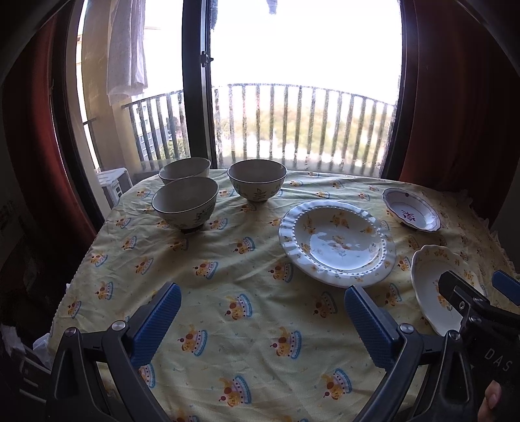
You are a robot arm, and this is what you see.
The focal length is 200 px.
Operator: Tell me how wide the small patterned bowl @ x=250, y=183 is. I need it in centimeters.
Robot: That'd be about 10.4 centimeters.
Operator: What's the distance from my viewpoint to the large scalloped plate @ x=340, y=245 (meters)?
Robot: It's roughly 0.333 meters from the lens.
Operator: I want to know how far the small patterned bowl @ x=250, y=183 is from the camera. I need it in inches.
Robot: The depth is 14.5 inches.
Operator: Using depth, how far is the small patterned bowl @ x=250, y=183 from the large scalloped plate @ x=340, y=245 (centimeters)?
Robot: roughly 20.0 centimeters
